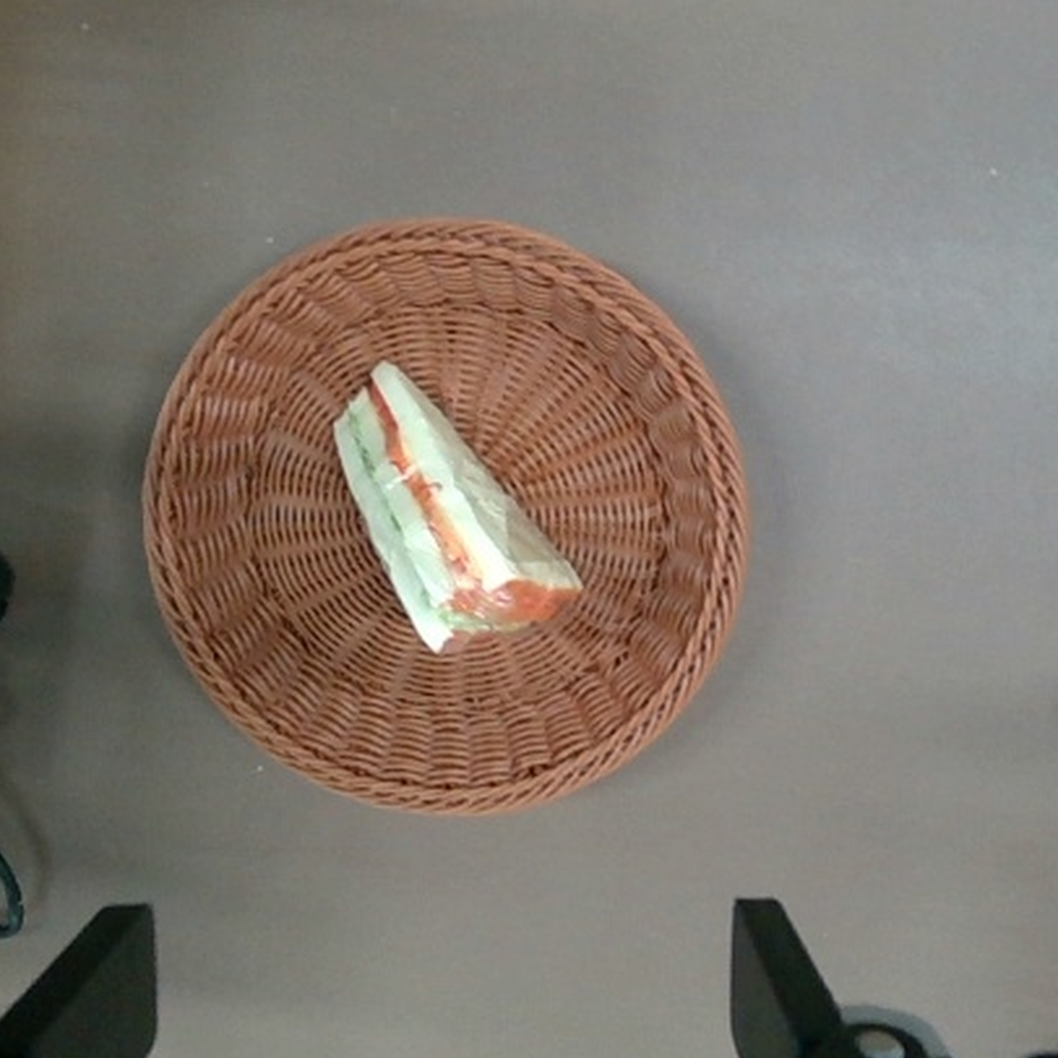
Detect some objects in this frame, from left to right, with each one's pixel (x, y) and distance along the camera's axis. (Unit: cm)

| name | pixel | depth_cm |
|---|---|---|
| wrapped sandwich | [459, 556] | 44.5 |
| brown wicker basket | [577, 389] | 52.0 |

